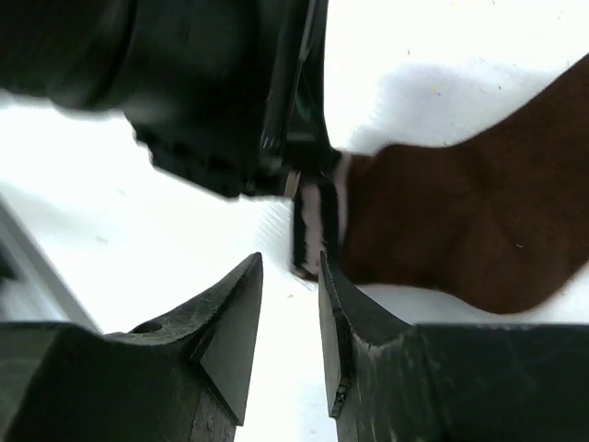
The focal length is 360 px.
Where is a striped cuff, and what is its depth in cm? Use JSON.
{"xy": [319, 215], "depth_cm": 20.2}
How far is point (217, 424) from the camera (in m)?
0.082
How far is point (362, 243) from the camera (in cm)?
20.1
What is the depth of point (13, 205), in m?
0.327
